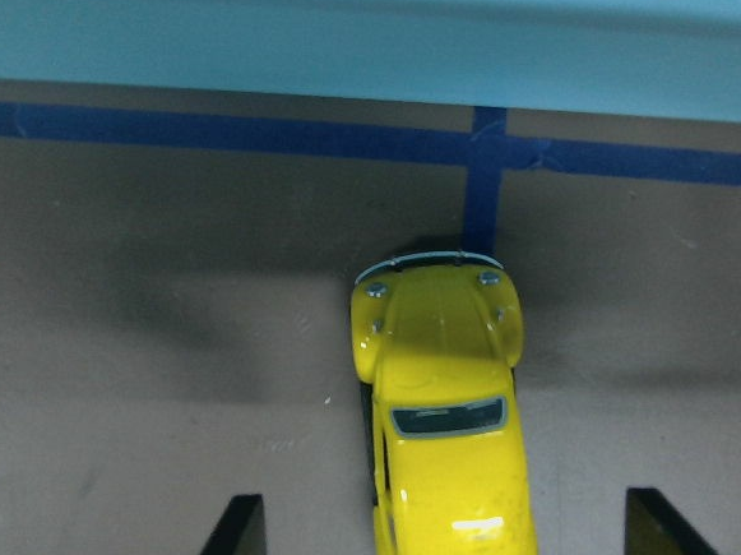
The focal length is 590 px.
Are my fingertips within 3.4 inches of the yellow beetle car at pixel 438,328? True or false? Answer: True
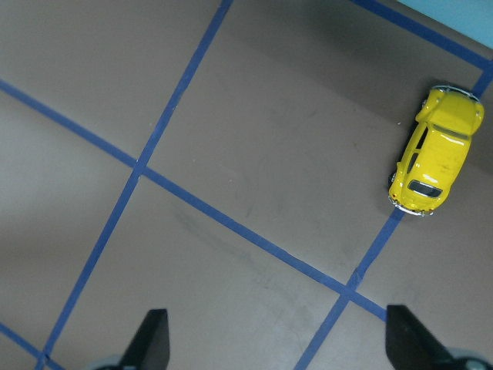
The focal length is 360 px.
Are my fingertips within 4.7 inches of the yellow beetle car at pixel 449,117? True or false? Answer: False
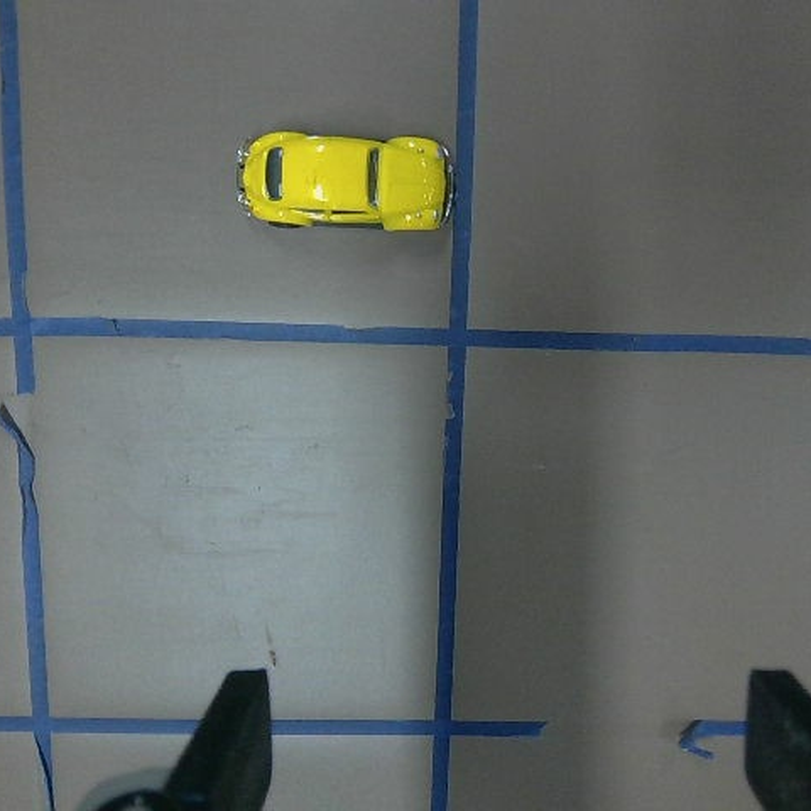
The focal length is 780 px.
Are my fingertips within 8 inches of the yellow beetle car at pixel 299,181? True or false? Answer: False
